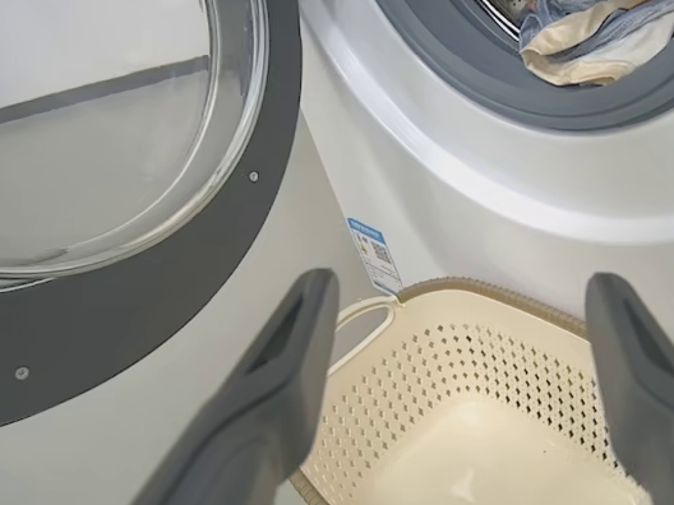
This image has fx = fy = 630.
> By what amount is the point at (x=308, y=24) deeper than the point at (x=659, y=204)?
about 0.173 metres
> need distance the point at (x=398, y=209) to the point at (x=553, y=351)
about 0.197 metres
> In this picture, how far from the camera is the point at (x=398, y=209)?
about 0.601 metres
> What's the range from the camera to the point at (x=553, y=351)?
about 0.504 metres
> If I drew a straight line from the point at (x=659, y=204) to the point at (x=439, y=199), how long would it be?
about 0.201 metres
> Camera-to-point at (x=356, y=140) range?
about 0.586 metres
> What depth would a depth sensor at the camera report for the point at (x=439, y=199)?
about 0.529 metres
